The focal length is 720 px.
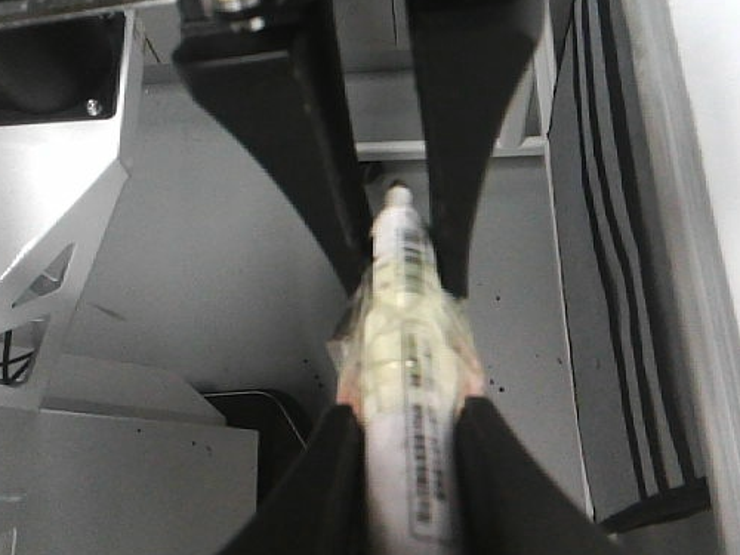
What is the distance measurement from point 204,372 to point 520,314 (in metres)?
0.517

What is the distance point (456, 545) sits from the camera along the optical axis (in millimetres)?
92

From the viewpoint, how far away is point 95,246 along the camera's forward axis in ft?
1.535

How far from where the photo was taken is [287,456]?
947mm

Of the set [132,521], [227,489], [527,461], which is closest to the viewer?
[527,461]

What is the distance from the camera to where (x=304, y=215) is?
142mm

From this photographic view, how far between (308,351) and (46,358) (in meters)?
0.687

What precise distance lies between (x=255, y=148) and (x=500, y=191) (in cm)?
109.2

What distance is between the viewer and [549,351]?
1.078m

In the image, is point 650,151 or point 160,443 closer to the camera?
point 650,151

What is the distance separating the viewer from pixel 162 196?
135.2 cm

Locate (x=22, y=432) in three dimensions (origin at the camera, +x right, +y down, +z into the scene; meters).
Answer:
(-0.244, 0.109, 0.534)

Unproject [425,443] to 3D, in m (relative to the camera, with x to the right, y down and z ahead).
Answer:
(0.008, 0.023, 0.102)

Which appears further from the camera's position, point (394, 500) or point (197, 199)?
point (197, 199)

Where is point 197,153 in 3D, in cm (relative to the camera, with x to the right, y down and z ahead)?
(-32.3, -23.4, 138.0)

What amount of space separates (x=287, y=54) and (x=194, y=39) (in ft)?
0.050

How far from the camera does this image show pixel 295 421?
1.016 m

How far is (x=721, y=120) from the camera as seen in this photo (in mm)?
266

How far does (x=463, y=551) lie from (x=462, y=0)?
8.1cm

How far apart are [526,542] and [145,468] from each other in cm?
64.1

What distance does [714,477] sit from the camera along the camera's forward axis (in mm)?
237

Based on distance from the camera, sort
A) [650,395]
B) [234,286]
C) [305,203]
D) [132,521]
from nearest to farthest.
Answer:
[305,203] < [650,395] < [132,521] < [234,286]

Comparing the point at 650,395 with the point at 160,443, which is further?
the point at 160,443
